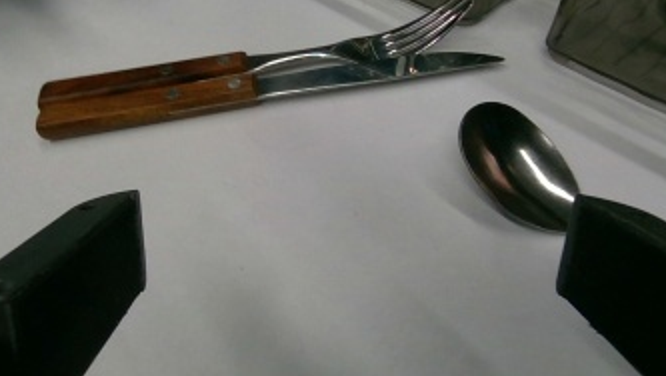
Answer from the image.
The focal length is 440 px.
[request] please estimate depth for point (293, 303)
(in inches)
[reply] Roughly 5.3 in from the viewpoint.
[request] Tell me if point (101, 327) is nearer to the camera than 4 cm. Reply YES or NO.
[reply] NO
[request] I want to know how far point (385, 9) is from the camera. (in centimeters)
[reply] Somewhere near 22.6 cm.
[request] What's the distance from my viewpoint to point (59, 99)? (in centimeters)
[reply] About 18.8 cm from the camera.
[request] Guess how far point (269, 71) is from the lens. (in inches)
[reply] Roughly 7.7 in.
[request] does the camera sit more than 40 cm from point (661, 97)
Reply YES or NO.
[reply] NO
